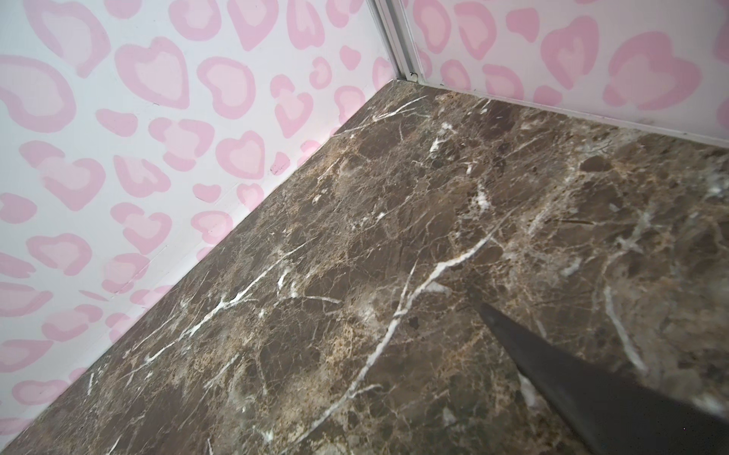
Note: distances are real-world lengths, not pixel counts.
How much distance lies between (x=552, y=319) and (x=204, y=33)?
47.3cm

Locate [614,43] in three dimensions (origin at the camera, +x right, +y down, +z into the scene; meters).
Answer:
(0.226, -0.153, 0.227)

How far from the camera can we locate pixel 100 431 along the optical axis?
297 mm

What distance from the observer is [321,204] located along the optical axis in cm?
35.5

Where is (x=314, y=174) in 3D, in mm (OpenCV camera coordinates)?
(-74, -79, 413)

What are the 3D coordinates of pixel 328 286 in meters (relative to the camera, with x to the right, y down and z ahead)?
(-0.033, 0.057, 0.263)

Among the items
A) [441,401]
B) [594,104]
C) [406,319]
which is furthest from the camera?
[594,104]

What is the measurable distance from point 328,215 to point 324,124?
21.3cm

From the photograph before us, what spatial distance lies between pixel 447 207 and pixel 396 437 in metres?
0.177

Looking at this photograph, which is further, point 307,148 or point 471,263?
point 307,148

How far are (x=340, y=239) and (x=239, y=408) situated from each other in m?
0.177

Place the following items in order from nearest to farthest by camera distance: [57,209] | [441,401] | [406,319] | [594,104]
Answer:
[441,401]
[406,319]
[594,104]
[57,209]

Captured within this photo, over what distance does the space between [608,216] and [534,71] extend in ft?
0.647

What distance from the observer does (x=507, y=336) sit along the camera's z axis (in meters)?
0.078

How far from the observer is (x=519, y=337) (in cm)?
7.5

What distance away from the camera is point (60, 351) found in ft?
1.335

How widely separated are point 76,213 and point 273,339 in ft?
1.126

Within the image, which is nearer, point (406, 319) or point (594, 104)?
point (406, 319)

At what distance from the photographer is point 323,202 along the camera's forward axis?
35.5 centimetres

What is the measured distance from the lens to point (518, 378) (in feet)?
0.492

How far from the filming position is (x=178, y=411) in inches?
10.32

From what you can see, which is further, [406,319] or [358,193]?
[358,193]

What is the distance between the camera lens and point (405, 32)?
0.407 metres
